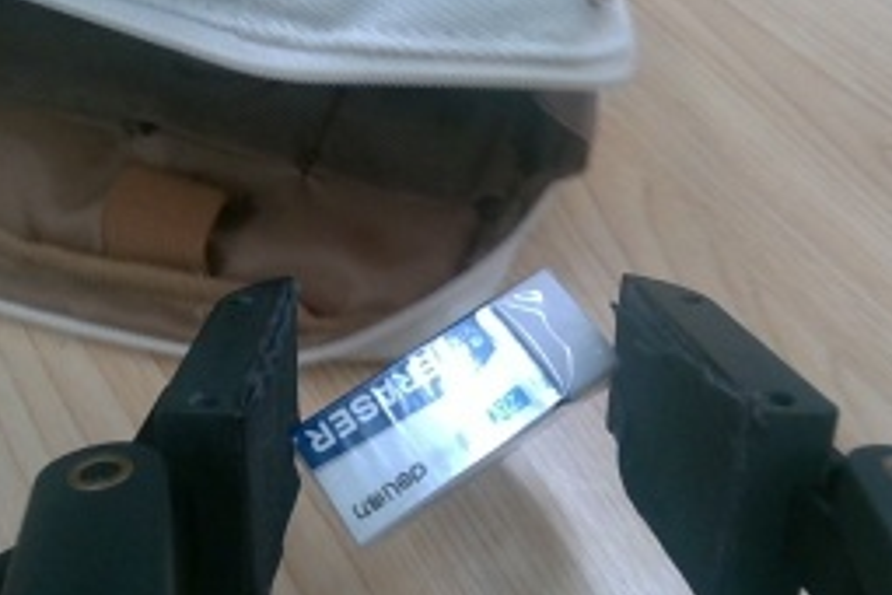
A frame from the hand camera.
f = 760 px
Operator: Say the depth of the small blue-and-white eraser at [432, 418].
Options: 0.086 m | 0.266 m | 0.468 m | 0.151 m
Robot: 0.086 m
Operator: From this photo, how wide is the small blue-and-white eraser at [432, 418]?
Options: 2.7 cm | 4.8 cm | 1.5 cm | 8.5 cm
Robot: 1.5 cm
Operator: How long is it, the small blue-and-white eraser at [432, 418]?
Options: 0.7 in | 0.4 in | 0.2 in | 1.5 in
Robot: 1.5 in
